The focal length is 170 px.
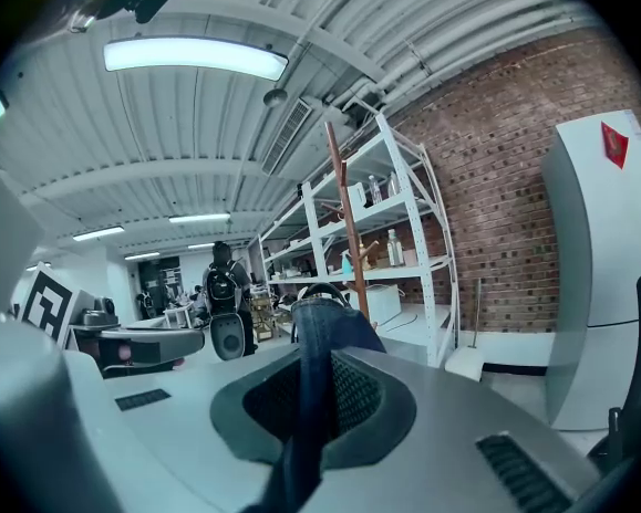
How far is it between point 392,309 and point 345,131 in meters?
1.857

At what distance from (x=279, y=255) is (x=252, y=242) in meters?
3.814

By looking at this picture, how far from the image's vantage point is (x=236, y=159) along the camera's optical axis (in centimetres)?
209.3

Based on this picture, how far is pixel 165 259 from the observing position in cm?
484.8

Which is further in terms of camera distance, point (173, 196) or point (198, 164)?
point (173, 196)

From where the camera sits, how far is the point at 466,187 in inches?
39.40

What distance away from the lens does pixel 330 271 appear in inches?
70.18

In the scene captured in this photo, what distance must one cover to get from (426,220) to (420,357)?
1.222 metres

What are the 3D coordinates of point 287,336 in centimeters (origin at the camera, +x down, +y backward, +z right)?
(138.2, -267.8, -57.3)

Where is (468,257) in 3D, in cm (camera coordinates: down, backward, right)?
(-0.5, -105.7, 115.6)

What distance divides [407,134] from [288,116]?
1175mm

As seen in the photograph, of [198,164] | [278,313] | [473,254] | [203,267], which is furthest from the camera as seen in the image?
[203,267]

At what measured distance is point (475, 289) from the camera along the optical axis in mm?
1020

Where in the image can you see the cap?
(323, 322)

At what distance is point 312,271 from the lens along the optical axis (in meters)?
1.823

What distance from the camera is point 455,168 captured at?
1038 millimetres

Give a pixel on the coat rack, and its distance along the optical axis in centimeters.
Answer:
[349, 222], 59.2 centimeters

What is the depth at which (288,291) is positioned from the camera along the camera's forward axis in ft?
12.476

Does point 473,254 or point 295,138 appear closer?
point 473,254
